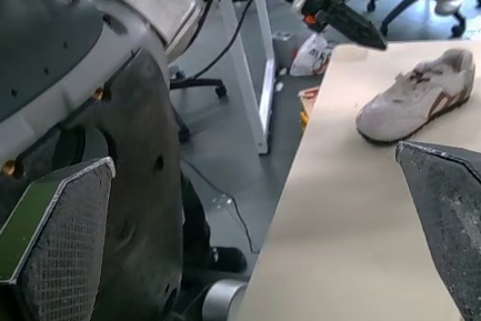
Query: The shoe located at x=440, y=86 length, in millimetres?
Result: I'd put the shoe located at x=440, y=86 at 151 mm.
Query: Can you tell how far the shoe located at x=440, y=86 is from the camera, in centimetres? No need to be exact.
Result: Close to 50 cm.
